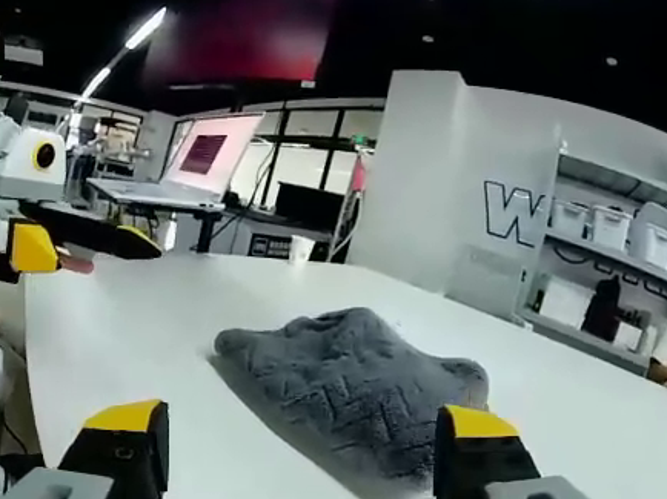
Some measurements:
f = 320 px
Operator: What's the z-distance of the towel at (355, 387) from the camera?
Robot: Roughly 22.3 cm.
Operator: What's the z-distance of point (368, 108) from the camera?
Robot: Roughly 379.0 cm.
Operator: What's the z-distance of point (495, 97) from the camera?
Robot: Roughly 250.8 cm.
Operator: What's the z-distance of point (285, 398) from the camera?
Robot: Roughly 23.6 cm.
Operator: What's the z-distance of point (174, 200) from the camera?
Robot: Roughly 61.9 cm.
Operator: What's the z-distance of point (73, 419) from the camera?
Robot: Roughly 14.7 cm.
Operator: Is it the case that point (415, 224) lies farther from the camera than point (195, 54)? True or false?
Robot: True
Operator: Checking: how far is point (73, 419) from the towel at (355, 387)?
Robot: The distance is about 21.0 cm.
